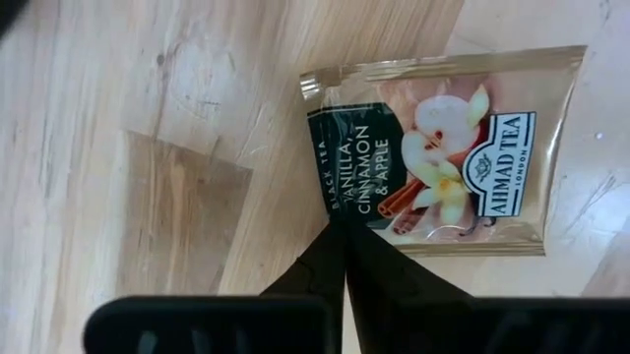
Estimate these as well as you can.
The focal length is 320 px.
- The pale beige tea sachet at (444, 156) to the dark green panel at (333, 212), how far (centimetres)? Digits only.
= 3.8
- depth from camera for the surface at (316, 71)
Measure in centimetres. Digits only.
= 9.4
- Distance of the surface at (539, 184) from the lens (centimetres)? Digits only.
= 9.6
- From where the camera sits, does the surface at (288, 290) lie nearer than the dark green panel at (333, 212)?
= yes
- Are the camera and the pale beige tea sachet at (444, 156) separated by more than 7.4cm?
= yes
